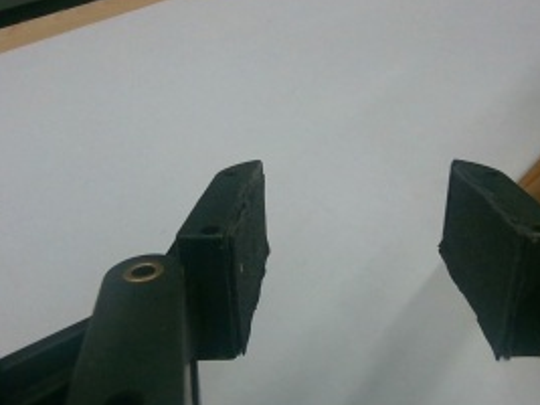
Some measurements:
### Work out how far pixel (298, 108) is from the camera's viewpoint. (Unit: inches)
Somewhere near 10.3 inches.

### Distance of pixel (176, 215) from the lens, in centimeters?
20.4 centimeters or so.

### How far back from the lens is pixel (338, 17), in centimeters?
Looks like 35.6 centimeters.

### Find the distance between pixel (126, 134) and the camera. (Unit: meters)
About 0.252 meters from the camera.

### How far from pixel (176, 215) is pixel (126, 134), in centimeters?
About 7.4 centimeters, straight-line.

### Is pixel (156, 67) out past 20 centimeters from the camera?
Yep.

